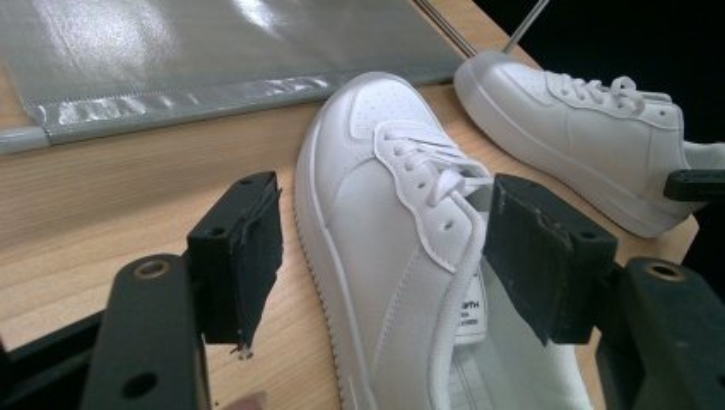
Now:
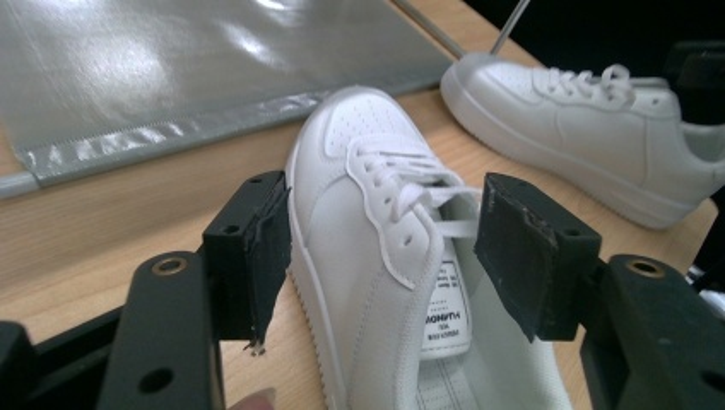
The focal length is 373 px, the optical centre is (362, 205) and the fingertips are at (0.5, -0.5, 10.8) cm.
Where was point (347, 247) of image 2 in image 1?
[376, 229]
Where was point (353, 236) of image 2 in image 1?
[382, 218]
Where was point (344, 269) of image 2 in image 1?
[372, 250]
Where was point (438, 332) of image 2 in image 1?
[459, 319]
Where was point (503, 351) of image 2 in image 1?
[520, 341]
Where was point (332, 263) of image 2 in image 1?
[357, 245]
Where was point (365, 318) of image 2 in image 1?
[397, 299]
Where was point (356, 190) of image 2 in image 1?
[385, 173]
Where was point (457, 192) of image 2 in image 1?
[484, 183]
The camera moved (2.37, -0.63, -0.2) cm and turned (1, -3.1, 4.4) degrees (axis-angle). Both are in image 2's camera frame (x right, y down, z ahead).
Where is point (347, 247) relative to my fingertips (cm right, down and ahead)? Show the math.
Same point in image 1: (376, 229)
Lens distortion: small
Corrected for the turn = (376, 229) rotated by (-1, 3.1, -4.4) degrees = (398, 234)
Shift in x = 398 - 347 = 51 px
Pixels from centre = 398 - 362 = 36 px
Depth = (focal length · move right - pixels from centre · move ahead) / shift = (373 · 2.37 - 36 · (-0.2)) / 51 = (884.01 - (-7.2)) / 51 = 891.21 / 51 = 17.5 cm
Right of the camera = (x - centre x) · depth / focal length = (347 - 362) · 17.5 / 373 = -0.7 cm
Down from the camera = (y - centre y) · depth / focal length = (247 - 205) · 17.5 / 373 = 2.0 cm
Offset = (right, down, depth) - fingertips = (-0.7, 2.0, 17.5) - (0.5, -0.5, 10.8) = (-1.2, 2.5, 6.7) cm
Between the fingers? no
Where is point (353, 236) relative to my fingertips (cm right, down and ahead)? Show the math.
Same point in image 1: (382, 218)
Lens distortion: small
Corrected for the turn = (382, 218) rotated by (-1, 3.1, -4.4) degrees = (404, 222)
Shift in x = 404 - 353 = 51 px
Pixels from centre = 404 - 362 = 42 px
Depth = (focal length · move right - pixels from centre · move ahead) / shift = (373 · 2.37 - 42 · (-0.2)) / 51 = (884.01 - (-8.4)) / 51 = 892.41 / 51 = 17.5 cm
Right of the camera = (x - centre x) · depth / focal length = (353 - 362) · 17.5 / 373 = -0.4 cm
Down from the camera = (y - centre y) · depth / focal length = (236 - 205) · 17.5 / 373 = 1.5 cm
Offset = (right, down, depth) - fingertips = (-0.4, 1.5, 17.5) - (0.5, -0.5, 10.8) = (-0.9, 2.0, 6.7) cm
Between the fingers? no
